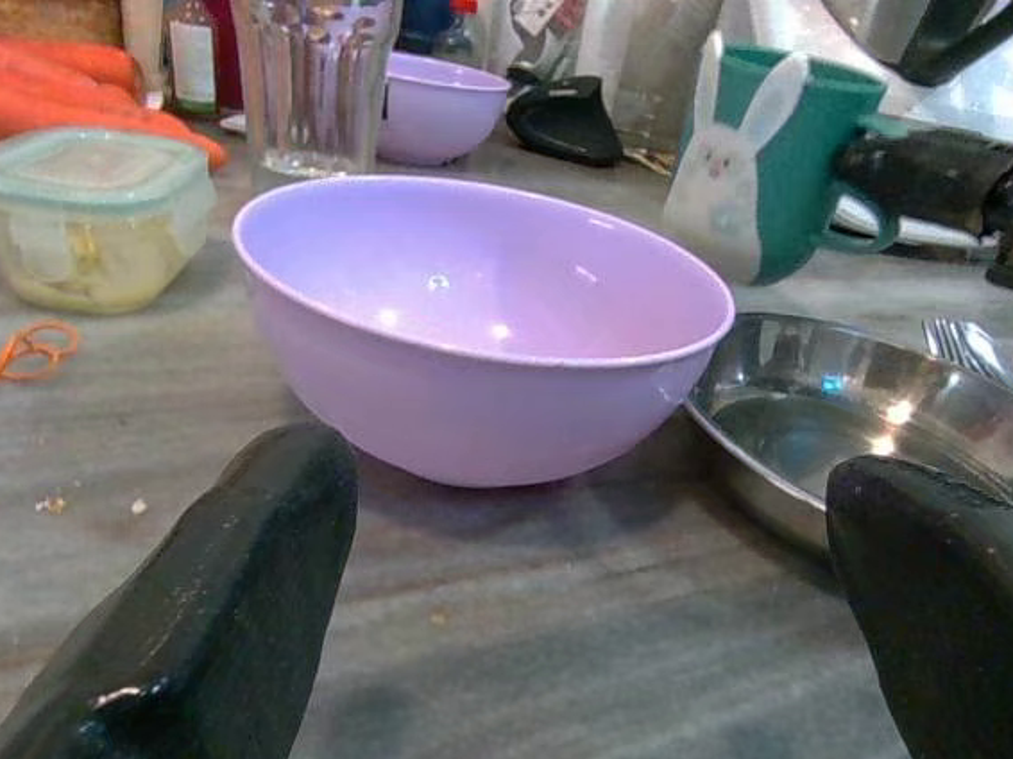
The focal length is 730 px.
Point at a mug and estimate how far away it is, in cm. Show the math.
Pixel: (756, 192)
Opposite edges: (765, 282), (820, 61)
Apparent size = √((820 - 765)² + (282 - 61)²) = 228 px
True size ≈ 9.8 cm
Depth = focal length · true size / apparent size = 730 · 9.8 / 228 = 31.4 cm
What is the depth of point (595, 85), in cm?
63.6
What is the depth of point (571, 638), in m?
0.174
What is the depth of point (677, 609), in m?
0.189
